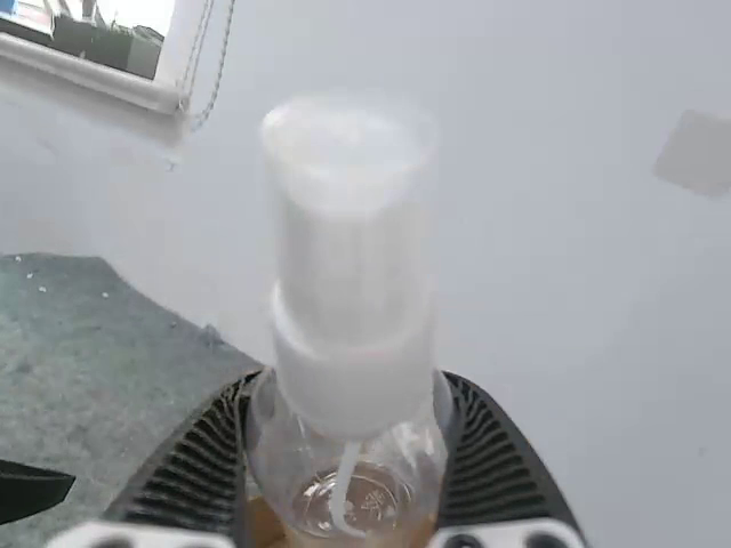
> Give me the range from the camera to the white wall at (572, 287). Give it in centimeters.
approx. 50.5cm
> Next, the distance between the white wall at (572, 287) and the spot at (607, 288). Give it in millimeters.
approx. 31mm
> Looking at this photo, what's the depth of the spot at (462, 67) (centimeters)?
approx. 51.6cm
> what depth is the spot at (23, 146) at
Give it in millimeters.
approx. 959mm
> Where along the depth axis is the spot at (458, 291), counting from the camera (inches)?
approx. 22.3in
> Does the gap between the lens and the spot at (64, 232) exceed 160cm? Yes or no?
no
